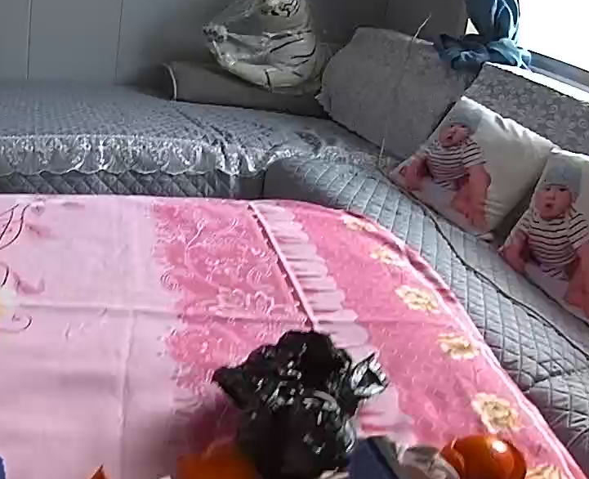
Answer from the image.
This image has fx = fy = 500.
Prompt: the camera and the black plastic bag less than 0.42 ft apart? Reply YES or NO.
Response: NO

Prompt: The spot at (423, 112) — depth? Round it.
Response: It's roughly 6 ft from the lens.

Prompt: Pick the nearer of the pink flowered cloth at (55, 293) and the spot at (311, 309).
Response: The pink flowered cloth at (55, 293) is closer to the camera.

